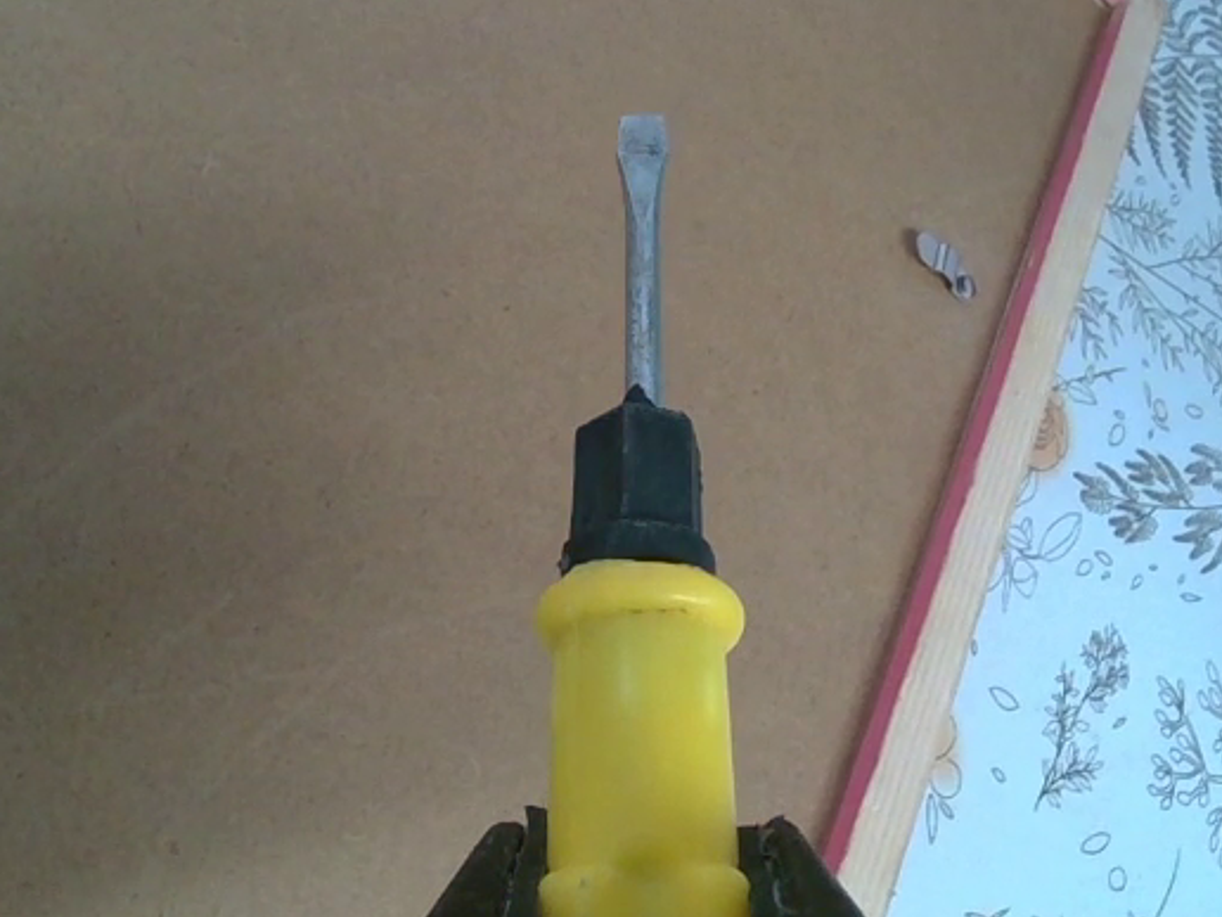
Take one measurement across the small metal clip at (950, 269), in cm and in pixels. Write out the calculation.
Physical span ≈ 2.3 cm
Edges: (911, 230), (975, 294)
Span in pixels = √((975 - 911)² + (294 - 230)²) = 91 px
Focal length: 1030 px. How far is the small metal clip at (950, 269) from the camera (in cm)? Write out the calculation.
Depth = focal length × physical span / span in pixels = 1030 × 2.3 / 91 = 26.0 cm
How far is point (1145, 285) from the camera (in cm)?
30.0
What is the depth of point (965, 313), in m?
0.255
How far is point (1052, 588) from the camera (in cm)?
25.8
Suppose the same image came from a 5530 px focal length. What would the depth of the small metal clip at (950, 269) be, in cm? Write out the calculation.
Depth = focal length × physical span / span in pixels = 5530 × 2.3 / 91 = 139.8 cm
